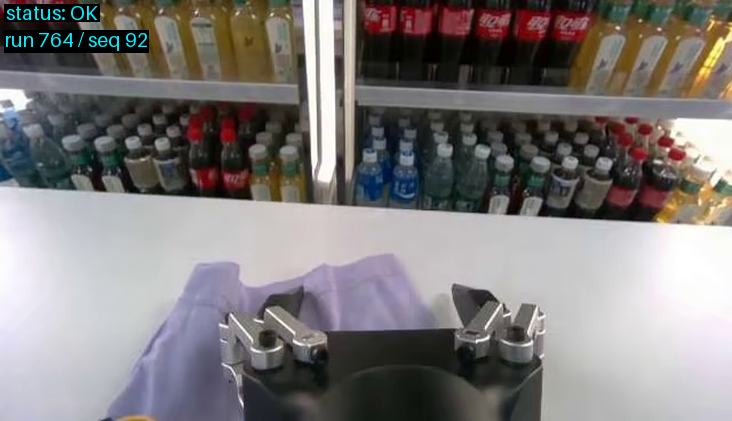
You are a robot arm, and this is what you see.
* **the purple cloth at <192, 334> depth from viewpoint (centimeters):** 19.9
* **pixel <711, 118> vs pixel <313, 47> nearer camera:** pixel <313, 47>
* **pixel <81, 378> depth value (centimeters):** 17.2
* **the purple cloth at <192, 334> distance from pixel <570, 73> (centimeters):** 81.3
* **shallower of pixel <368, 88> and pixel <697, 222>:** pixel <368, 88>
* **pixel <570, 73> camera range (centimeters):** 74.9
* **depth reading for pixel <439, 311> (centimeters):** 21.0
